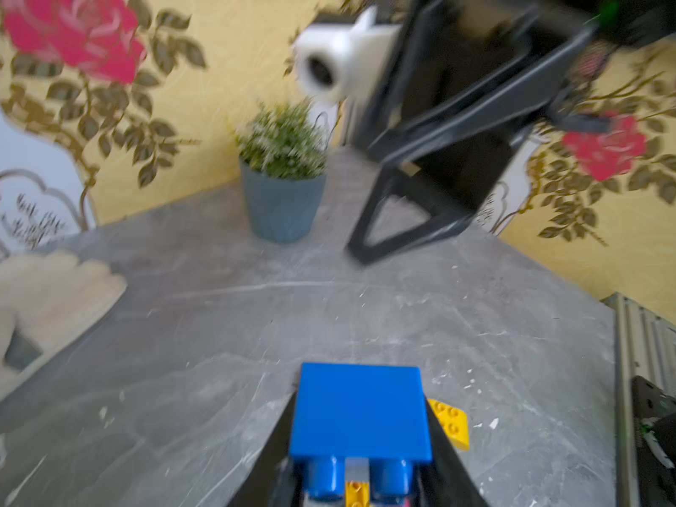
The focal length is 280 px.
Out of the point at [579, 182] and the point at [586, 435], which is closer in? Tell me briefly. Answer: It's the point at [586, 435].
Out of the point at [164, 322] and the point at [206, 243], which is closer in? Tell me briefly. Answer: It's the point at [164, 322].
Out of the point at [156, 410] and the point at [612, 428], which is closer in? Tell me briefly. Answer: It's the point at [156, 410].
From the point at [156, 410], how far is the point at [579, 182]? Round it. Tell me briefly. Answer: The distance is about 0.76 meters.
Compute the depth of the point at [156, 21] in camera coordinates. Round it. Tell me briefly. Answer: 0.38 meters.
